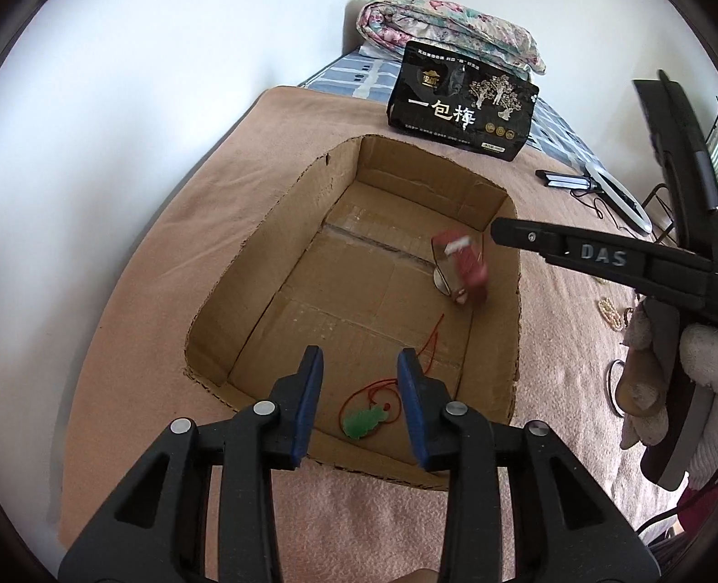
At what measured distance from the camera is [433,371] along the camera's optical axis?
0.20 metres

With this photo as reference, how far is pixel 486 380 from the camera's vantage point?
16.2 centimetres

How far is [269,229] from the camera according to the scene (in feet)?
0.59

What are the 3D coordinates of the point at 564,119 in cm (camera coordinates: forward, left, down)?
(111.4, -125.3, -103.7)

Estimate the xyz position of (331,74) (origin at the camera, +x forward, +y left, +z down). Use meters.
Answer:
(0.597, 0.076, -0.590)

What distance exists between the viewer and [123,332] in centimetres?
17.5

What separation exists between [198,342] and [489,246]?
25.5cm

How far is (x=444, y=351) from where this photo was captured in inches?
8.07

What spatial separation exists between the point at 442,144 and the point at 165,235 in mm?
408

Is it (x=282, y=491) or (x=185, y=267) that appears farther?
(x=185, y=267)

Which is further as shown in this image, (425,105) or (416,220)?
(425,105)

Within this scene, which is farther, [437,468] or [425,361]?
[425,361]

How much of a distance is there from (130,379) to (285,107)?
1.472 feet

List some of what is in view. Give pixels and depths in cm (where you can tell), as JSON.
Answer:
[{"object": "cardboard box", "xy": [287, 200], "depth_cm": 19.1}, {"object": "blurred red box", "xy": [464, 265], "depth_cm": 19.4}, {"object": "red cord", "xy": [370, 387]}]

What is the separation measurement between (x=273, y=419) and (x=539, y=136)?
2.850 feet

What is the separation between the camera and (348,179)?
27.8 centimetres

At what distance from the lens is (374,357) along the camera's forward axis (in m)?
0.20

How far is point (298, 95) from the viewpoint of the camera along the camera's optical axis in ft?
1.35
